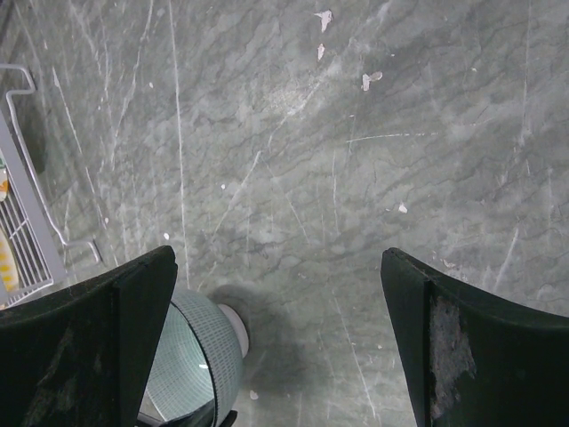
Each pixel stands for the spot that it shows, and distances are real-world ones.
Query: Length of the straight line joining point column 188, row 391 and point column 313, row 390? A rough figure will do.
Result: Around 11 cm.
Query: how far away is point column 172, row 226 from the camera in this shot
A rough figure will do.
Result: Depth: 31 cm.
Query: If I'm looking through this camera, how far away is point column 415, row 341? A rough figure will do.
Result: 11 cm from the camera.
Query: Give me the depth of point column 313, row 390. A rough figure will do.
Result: I'd say 25 cm.
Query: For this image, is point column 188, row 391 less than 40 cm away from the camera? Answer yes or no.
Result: Yes.
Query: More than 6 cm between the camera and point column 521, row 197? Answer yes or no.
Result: Yes.
